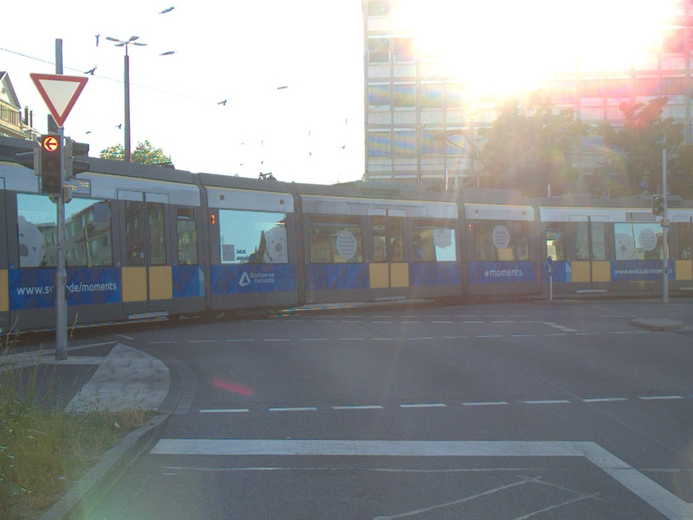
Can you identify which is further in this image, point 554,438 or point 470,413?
point 470,413

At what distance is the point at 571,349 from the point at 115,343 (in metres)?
7.85

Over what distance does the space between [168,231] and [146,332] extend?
6.86 feet

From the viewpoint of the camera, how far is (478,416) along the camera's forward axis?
7798 mm

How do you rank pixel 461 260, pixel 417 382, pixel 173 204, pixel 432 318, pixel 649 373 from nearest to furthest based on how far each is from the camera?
pixel 417 382
pixel 649 373
pixel 173 204
pixel 432 318
pixel 461 260

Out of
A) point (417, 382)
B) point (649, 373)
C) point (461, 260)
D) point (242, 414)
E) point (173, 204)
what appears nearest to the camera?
point (242, 414)

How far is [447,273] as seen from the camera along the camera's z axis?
24.1m

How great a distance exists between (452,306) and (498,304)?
1.61 metres

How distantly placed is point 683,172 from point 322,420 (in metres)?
50.3

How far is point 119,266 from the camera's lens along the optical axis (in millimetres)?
15380

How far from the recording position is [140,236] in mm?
16027

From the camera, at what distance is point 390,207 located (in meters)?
22.6

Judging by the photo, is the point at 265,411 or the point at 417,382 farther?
the point at 417,382

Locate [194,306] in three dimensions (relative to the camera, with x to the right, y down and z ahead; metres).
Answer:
(-3.35, 0.98, 17.54)

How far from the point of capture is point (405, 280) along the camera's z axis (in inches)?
901

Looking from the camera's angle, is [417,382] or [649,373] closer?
[417,382]

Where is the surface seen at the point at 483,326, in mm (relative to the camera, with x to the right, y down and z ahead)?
(2969, 1382, 17531)

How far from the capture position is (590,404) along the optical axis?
8556 millimetres

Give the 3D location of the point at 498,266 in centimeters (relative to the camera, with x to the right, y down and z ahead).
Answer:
(477, 19, 2534)

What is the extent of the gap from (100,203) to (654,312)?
14.1 m

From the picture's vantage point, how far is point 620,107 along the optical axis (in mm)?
50817

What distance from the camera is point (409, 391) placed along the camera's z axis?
367 inches

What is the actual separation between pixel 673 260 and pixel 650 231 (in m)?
1.31
